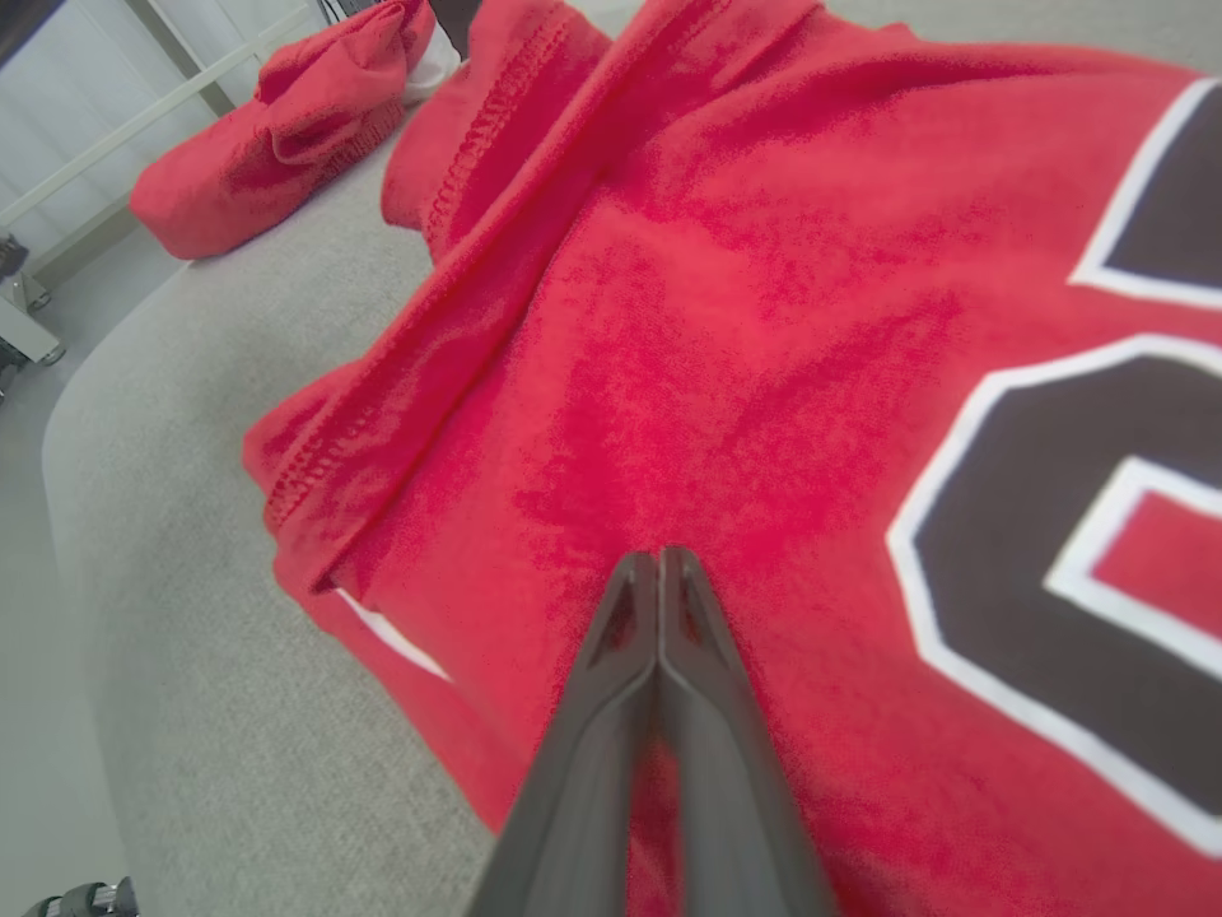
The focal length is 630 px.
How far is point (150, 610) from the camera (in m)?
0.205
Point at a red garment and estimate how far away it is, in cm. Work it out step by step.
Pixel: (229, 182)
Edge pixels: (259, 83), (339, 174)
Apparent span = √((339 − 259)² + (174 − 83)²) = 121 px
Physical span ≈ 6.1 cm
Distance = focal length × physical span ÷ apparent span = 630 × 6.1 ÷ 121 = 31.8 cm
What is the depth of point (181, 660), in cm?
18.5
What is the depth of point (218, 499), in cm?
22.8
